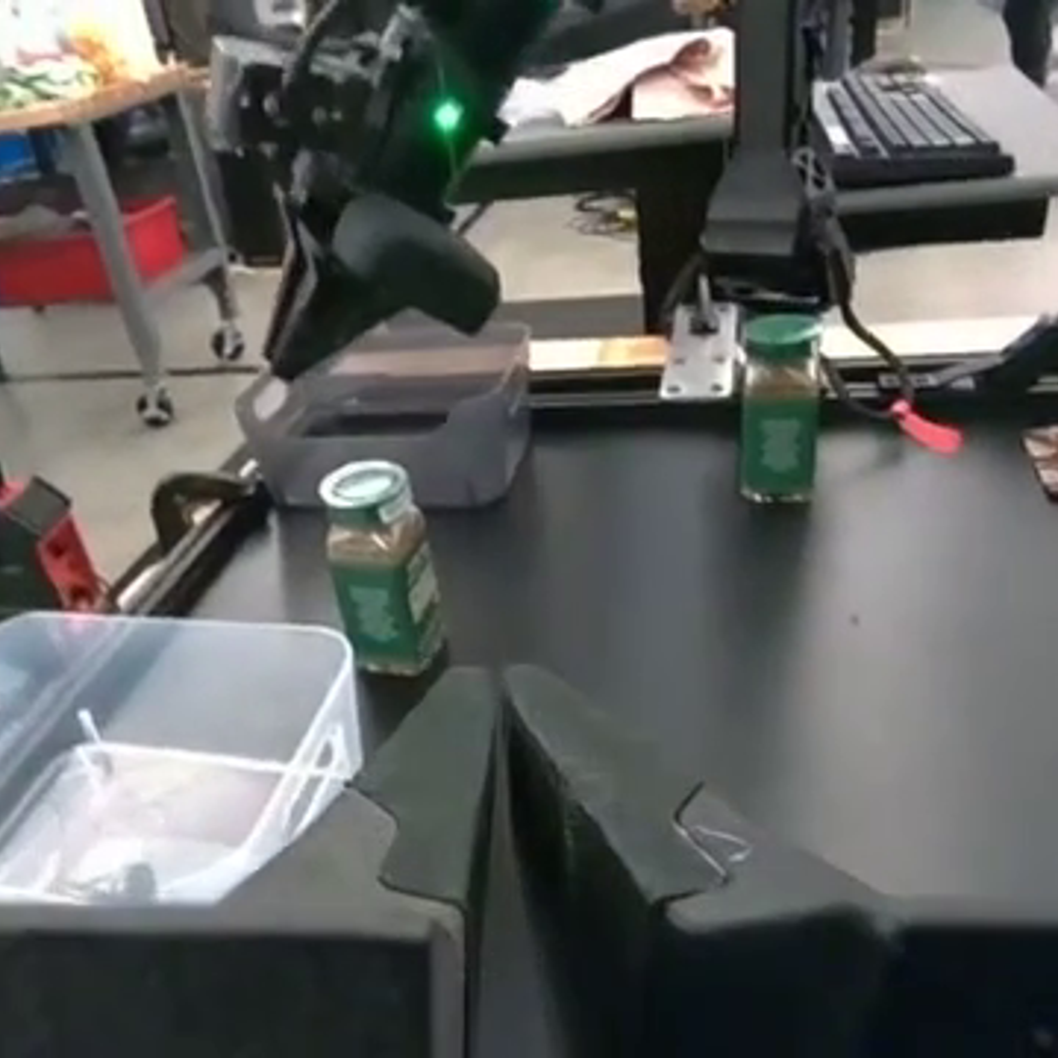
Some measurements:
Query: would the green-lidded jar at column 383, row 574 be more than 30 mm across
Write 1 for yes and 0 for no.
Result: 1
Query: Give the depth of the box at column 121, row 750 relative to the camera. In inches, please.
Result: Approximately 19.5 in
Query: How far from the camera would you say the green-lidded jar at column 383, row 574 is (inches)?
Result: Approximately 18.8 in
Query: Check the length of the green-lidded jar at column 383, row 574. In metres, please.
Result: Approximately 0.116 m
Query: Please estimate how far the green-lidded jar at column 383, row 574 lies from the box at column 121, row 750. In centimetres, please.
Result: Approximately 16.7 cm
